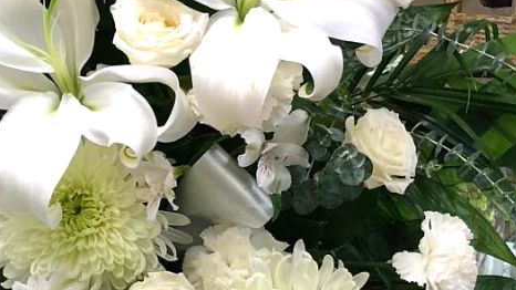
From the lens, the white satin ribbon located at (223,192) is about 102.9 cm away.
